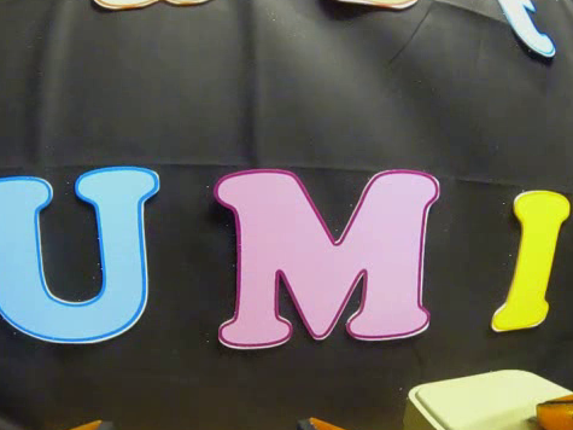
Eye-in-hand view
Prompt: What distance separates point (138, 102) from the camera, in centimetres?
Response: I'd say 53.8cm.

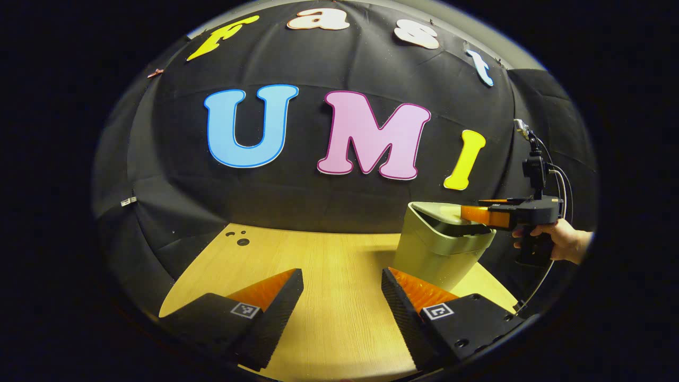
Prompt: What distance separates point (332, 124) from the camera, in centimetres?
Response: I'd say 46.2cm.

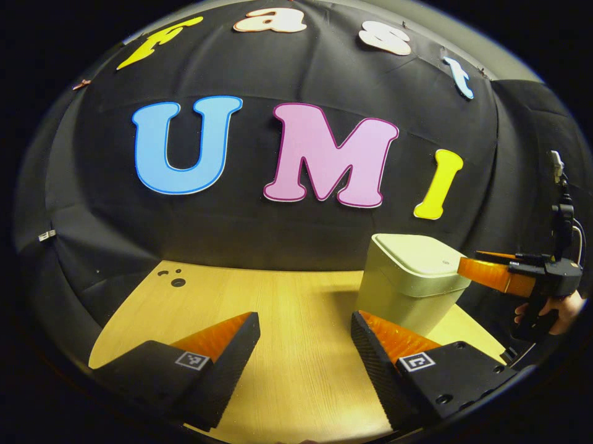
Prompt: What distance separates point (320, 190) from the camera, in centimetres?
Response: I'd say 52.8cm.

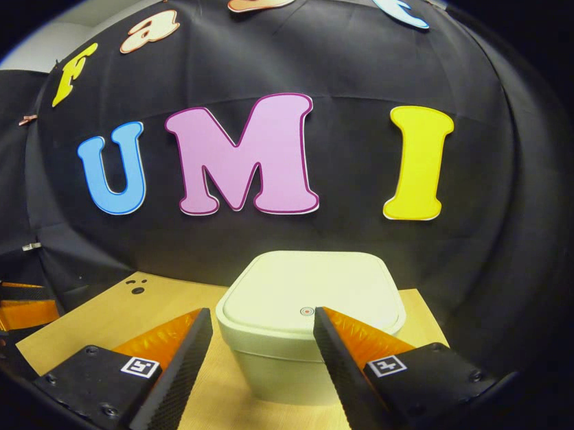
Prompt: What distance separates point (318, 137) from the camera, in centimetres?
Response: I'd say 42.2cm.

